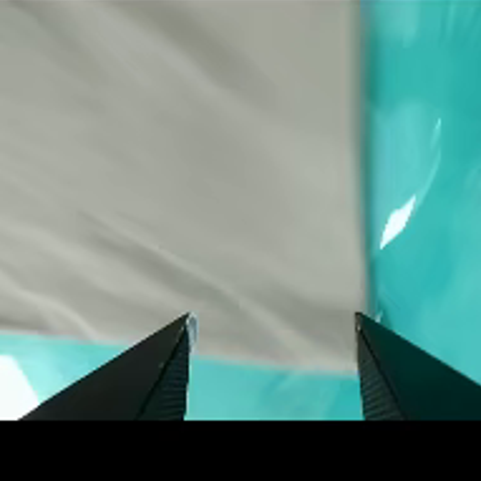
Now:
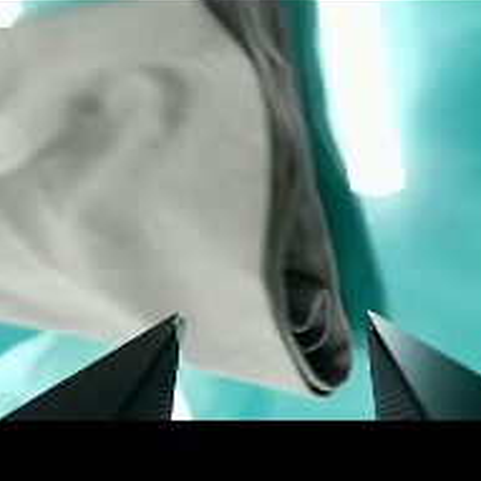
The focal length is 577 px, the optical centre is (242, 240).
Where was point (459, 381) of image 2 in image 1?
on the gripper
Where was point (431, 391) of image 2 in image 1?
on the gripper
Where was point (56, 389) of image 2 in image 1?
on the gripper
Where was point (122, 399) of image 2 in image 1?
on the gripper
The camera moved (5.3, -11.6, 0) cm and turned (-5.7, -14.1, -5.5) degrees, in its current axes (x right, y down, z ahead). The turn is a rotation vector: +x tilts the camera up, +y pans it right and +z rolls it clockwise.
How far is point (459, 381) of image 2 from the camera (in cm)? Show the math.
Same point in image 1: it moves with the camera, so can't triangulate
Estimated depth ~ 12.3 cm
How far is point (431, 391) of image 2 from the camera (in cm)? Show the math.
Same point in image 1: it moves with the camera, so can't triangulate
Estimated depth ~ 12.2 cm
